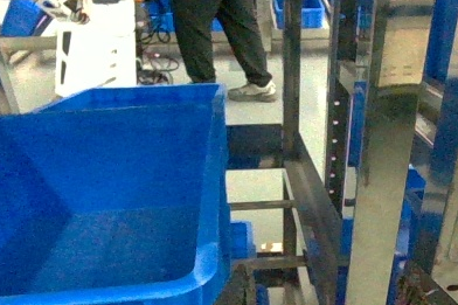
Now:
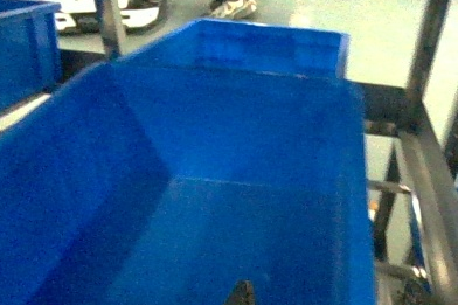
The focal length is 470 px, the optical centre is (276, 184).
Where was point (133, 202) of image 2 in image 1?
[36, 239]
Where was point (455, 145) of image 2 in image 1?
[333, 167]
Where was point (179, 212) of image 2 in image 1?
[80, 239]
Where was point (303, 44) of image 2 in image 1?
[187, 99]
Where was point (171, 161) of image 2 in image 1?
[69, 200]
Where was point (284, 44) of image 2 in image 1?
[170, 101]
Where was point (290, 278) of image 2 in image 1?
[183, 270]
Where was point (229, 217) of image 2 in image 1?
[127, 236]
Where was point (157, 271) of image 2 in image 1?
[61, 285]
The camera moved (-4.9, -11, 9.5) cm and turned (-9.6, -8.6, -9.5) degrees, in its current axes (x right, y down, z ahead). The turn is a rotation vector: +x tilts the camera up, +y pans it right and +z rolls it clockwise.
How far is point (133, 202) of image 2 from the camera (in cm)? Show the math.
Match in image 1: (36, 239)
Lens distortion: small
With the camera's turn undone = (36, 239) rotated by (9.6, 8.6, 9.5) degrees = (120, 127)
Disparity in y = 127 - 202 = -75 px
Pixels from centre = 127 - 184 = -57 px
Depth = (focal length * move down - pixels from centre * move ahead) / disparity = (470 * (-11) - (-57) * 9.5) / (-75) = (-5170 - (-541.5)) / (-75) = -4628.5 / (-75) = 61.7 cm
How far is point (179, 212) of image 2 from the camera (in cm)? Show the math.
Match in image 1: (80, 239)
Lens distortion: small
With the camera's turn undone = (80, 239) rotated by (9.6, 8.6, 9.5) degrees = (159, 134)
Disparity in y = 134 - 212 = -78 px
Pixels from centre = 134 - 184 = -50 px
Depth = (focal length * move down - pixels from centre * move ahead) / disparity = (470 * (-11) - (-50) * 9.5) / (-78) = (-5170 - (-475)) / (-78) = -4695 / (-78) = 60.2 cm
